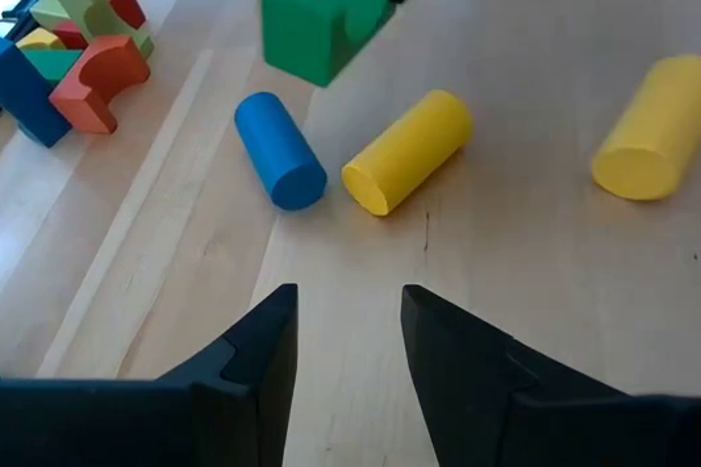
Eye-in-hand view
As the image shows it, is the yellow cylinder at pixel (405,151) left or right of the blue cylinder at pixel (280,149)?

right

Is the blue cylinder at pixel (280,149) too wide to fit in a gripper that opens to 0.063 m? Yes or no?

no

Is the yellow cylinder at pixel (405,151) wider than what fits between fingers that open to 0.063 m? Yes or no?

no

